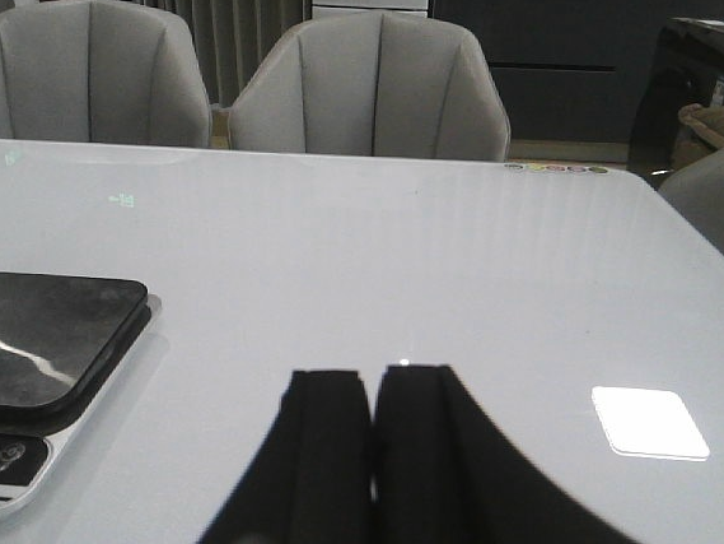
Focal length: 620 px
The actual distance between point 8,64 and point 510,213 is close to 947 millimetres.
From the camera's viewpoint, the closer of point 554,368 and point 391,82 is point 554,368.
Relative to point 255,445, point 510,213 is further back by 331 millimetres.
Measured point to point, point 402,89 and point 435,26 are 130 millimetres apart.
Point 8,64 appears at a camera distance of 1109 millimetres.
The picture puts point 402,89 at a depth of 1117 millimetres.
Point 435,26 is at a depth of 1117 millimetres.
